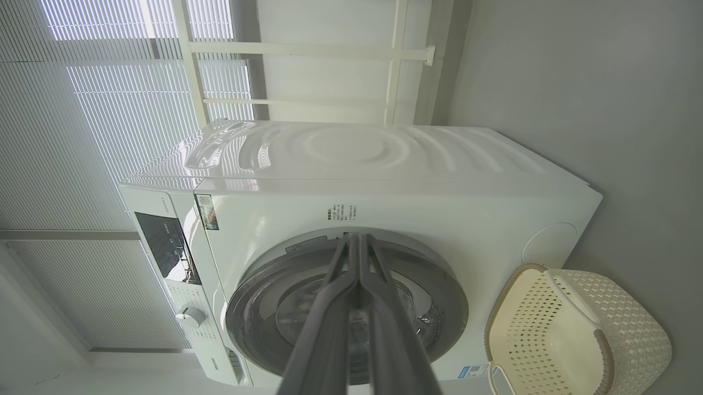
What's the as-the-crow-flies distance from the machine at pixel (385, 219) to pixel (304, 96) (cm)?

~85.4cm

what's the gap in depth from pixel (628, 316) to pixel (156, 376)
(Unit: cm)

~143.4cm

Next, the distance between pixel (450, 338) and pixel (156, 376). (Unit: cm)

~217.6cm

